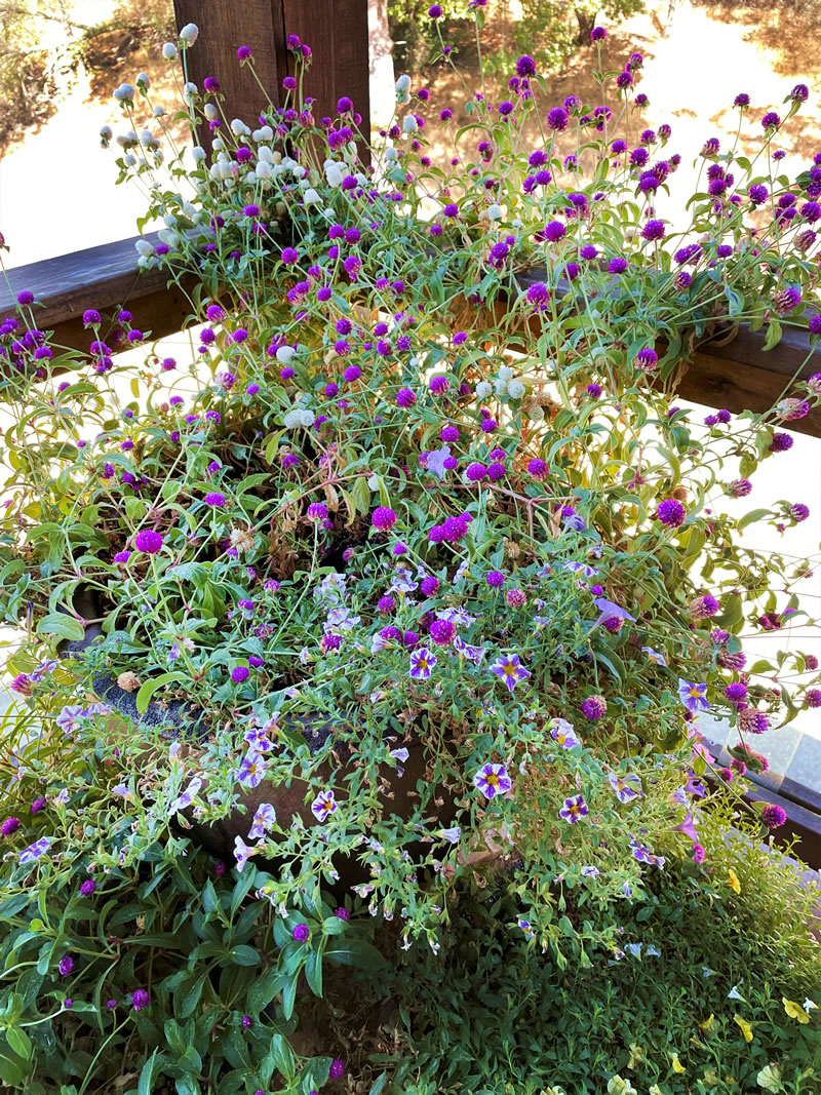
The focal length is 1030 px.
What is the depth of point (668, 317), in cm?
87.6
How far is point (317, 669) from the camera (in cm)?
78.3
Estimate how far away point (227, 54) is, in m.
1.089
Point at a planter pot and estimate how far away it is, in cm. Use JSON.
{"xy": [251, 798], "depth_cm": 80.6}
